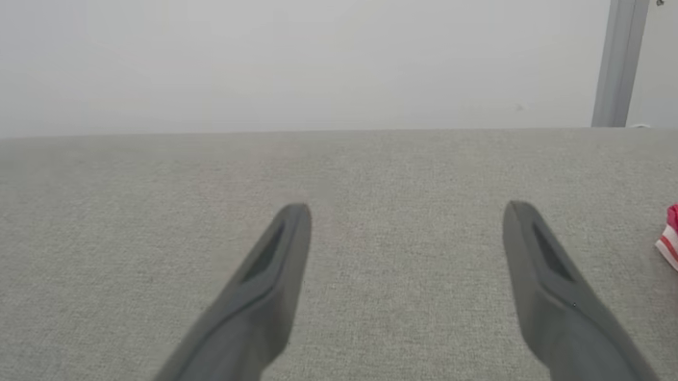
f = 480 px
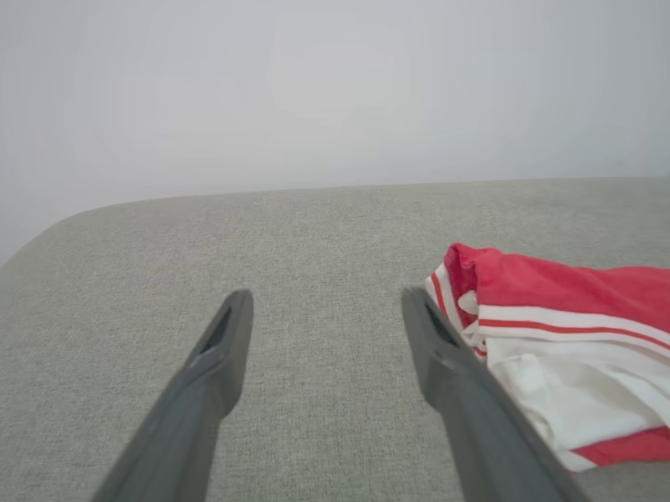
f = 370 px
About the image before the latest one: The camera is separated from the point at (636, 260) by 27.8 cm.
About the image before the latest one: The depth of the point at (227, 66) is 69.2 cm.
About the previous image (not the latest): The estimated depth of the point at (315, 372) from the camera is 25.2 cm.
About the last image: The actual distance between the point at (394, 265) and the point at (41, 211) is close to 67.9 cm.
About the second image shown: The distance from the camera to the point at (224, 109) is 59.6 cm.
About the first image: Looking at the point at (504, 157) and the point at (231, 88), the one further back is the point at (231, 88).
